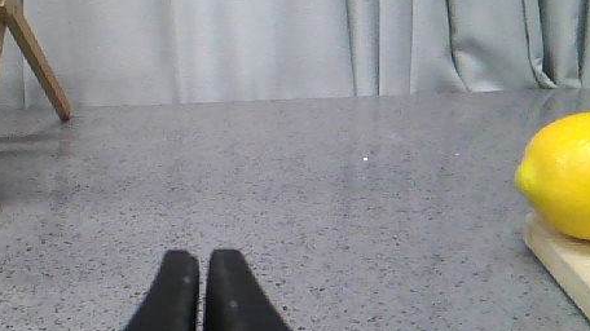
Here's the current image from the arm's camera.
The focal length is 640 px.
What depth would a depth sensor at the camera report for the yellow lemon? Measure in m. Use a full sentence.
From where the picture was taken, the yellow lemon is about 0.300 metres away.

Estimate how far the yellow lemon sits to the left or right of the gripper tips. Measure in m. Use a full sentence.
In the left-right direction, the yellow lemon is displaced from the claw by 0.172 metres to the right.

